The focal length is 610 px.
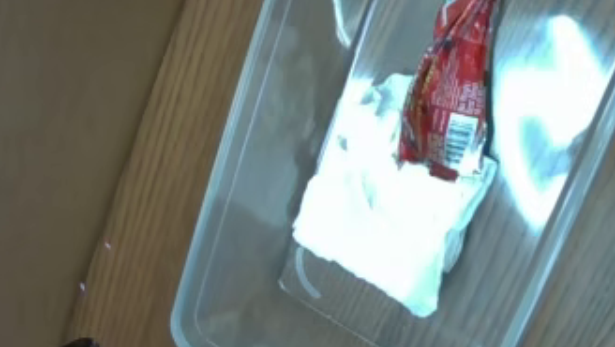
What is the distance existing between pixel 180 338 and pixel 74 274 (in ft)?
0.720

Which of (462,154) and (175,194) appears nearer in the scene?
(462,154)

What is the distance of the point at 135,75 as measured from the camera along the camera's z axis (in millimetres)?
489

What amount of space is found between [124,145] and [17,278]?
5.04 inches

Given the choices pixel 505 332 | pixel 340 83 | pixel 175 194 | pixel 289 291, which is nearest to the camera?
pixel 505 332

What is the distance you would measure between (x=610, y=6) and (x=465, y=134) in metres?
0.111

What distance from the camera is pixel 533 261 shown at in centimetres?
36.4

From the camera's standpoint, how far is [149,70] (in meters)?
0.496

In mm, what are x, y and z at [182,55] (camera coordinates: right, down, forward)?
(-94, -92, 487)

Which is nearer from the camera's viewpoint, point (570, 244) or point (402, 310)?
point (570, 244)

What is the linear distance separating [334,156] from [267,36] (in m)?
0.108

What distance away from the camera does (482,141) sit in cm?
35.9

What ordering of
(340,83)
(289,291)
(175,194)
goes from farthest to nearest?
1. (175,194)
2. (289,291)
3. (340,83)

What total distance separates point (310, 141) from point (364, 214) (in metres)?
0.065

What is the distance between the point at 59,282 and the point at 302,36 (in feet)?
1.071

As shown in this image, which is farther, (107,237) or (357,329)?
(107,237)

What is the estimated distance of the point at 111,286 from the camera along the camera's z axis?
557 millimetres

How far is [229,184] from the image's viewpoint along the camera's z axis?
36.0cm

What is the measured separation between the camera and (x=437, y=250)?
1.212ft

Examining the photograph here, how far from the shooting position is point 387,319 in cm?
42.1

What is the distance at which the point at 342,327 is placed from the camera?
0.441 metres

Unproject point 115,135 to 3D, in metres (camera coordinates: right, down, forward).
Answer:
(-0.149, -0.030, 0.506)

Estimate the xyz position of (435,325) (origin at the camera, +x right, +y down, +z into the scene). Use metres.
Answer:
(0.087, 0.102, 0.403)
